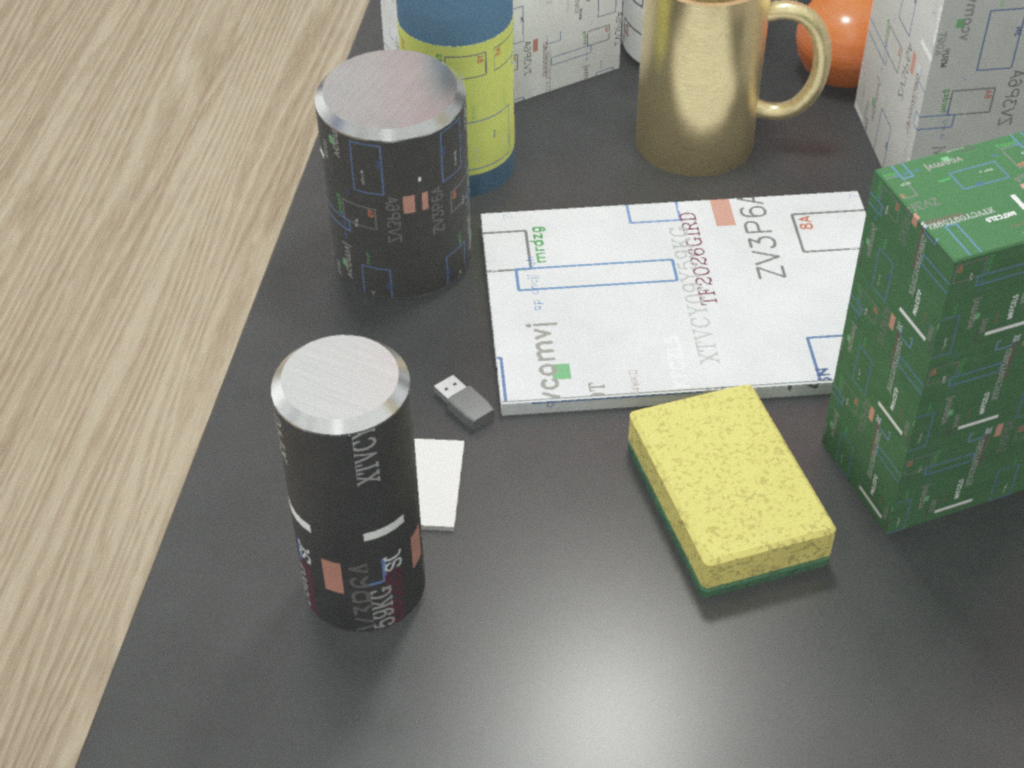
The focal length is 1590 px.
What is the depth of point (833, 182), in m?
0.900
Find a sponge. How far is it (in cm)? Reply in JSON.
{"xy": [729, 490], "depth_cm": 70.8}
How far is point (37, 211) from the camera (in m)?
2.090
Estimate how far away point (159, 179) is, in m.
2.134
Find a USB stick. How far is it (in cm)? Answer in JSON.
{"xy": [465, 402], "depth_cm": 77.1}
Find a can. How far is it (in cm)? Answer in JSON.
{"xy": [396, 172], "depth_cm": 77.0}
